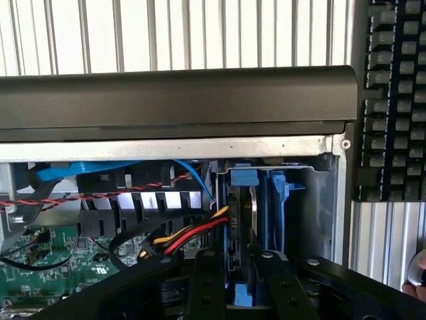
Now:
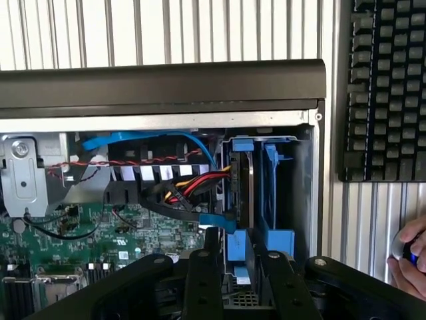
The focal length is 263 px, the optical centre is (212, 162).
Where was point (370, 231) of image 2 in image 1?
[383, 254]
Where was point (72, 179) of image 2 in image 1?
[21, 220]
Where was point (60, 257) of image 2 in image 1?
[30, 287]
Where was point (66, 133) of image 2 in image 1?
[11, 164]
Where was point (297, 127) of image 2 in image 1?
[316, 157]
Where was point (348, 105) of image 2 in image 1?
[363, 113]
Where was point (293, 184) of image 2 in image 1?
[305, 217]
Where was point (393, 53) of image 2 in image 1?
[418, 54]
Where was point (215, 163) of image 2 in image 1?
[209, 189]
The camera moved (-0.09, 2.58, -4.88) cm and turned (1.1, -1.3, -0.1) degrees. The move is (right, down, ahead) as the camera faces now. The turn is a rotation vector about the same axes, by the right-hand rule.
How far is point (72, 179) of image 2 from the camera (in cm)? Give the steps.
In image 1: (21, 220)
Lens distortion: small
Corrected for the turn = (21, 220) rotated by (-1.1, 1.3, 0.1) degrees = (29, 224)
Disparity in y = 224 - 179 = 45 px
Pixels from centre = 224 - 162 = 62 px
Depth = (focal length · move down - pixels from centre · move ahead) / disparity = (263 · 2.58 - 62 · (-4.88)) / 45 = (678.54 - (-302.56)) / 45 = 981.1 / 45 = 21.8 cm
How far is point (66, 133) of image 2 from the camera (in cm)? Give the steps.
In image 1: (11, 164)
Lens distortion: small
Corrected for the turn = (11, 164) rotated by (-1.1, 1.3, 0.1) degrees = (20, 169)
Disparity in x = 20 - 66 = -46 px
Pixels from centre = 20 - 212 = -192 px
Depth = (focal length · move right - pixels from centre · move ahead) / disparity = (263 · (-0.09) - (-192) · (-4.88)) / (-46) = (-23.67 - 936.96) / (-46) = -960.63 / (-46) = 20.9 cm
